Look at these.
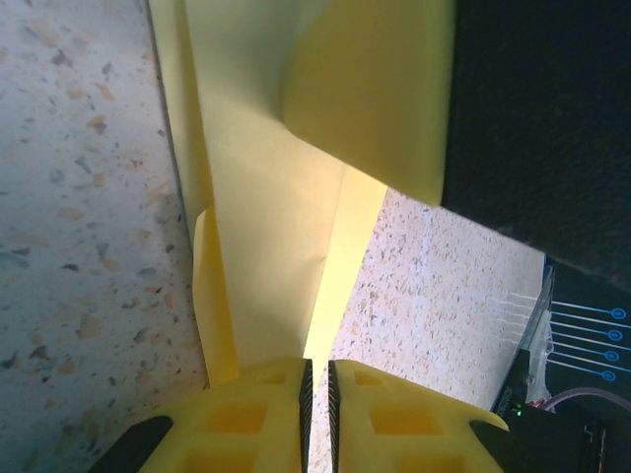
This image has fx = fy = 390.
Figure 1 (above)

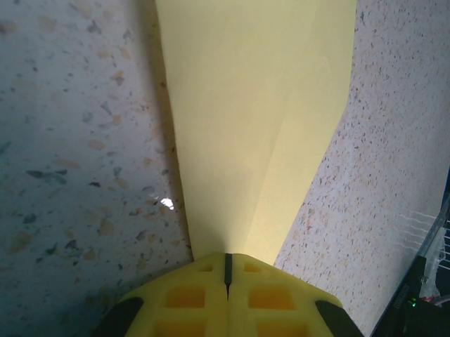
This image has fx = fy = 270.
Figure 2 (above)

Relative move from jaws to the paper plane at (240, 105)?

Move the gripper 0.3 cm to the right, 5.2 cm up and 1.7 cm forward.

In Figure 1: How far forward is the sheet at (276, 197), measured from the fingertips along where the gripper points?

1.3 cm along the approach axis.

